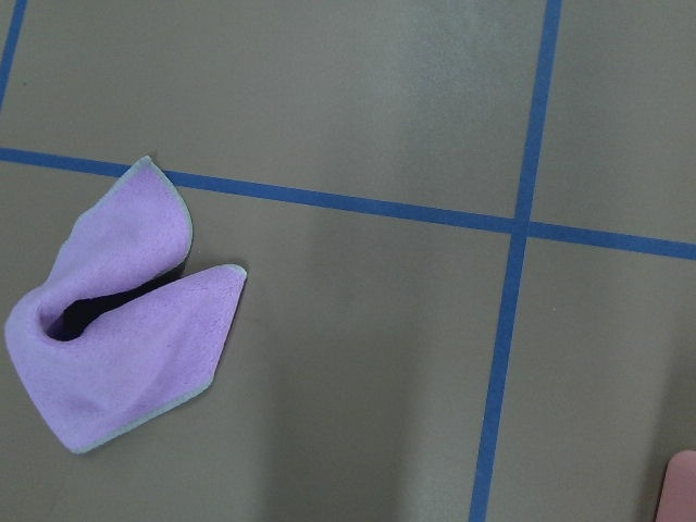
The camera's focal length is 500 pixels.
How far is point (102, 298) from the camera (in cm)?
32.5
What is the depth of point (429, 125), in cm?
33.8
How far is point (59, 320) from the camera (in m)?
0.305
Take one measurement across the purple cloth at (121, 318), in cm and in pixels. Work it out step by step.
Physical size: about 14.2 cm
Edge pixels: (61, 246), (188, 398)
Apparent size = sqrt((188 - 61)^2 + (398 - 246)^2) = 198 px
